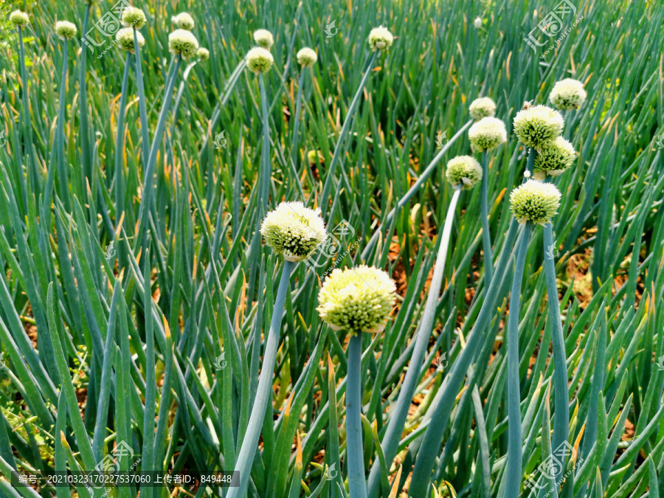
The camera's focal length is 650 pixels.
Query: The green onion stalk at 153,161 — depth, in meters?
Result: 0.867 meters
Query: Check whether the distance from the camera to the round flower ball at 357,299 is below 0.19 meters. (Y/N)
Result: N
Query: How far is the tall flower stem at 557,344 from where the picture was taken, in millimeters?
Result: 611 millimeters
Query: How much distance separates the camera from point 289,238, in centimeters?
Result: 49.6 centimeters
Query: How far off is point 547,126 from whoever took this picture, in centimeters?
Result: 60.5 centimeters
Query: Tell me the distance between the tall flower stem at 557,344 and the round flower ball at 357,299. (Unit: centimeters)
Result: 26.3 centimeters
